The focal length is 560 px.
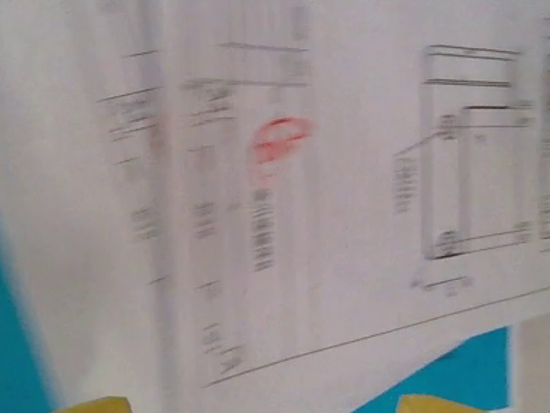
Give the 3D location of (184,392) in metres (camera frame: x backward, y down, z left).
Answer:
(-0.152, 0.052, 0.025)

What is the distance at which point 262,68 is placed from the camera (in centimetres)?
15.7

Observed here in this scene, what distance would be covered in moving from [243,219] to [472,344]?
0.11 meters

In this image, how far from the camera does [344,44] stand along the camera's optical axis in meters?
0.17

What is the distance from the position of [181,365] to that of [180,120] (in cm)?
6.6

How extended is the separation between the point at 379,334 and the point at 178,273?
0.08 meters

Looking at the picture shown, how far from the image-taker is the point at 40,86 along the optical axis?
12.7 centimetres

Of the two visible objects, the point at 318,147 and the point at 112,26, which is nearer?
the point at 112,26

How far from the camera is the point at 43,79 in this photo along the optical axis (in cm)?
12.7

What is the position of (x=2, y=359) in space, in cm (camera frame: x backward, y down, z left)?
(-12.7, 3.6, 6.4)

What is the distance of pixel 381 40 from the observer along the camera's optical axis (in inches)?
7.03

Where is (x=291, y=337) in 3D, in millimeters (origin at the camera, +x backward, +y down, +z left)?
(-170, 40, -5)

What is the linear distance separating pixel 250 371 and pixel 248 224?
0.04m

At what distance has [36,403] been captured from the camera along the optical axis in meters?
0.13

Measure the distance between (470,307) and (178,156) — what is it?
5.08 inches

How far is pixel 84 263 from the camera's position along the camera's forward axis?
13.6 cm

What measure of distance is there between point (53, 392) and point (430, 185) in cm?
13.5

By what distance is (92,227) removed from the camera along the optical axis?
13.6 cm

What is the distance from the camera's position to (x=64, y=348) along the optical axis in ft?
0.44

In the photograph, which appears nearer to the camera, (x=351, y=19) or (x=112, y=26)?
(x=112, y=26)
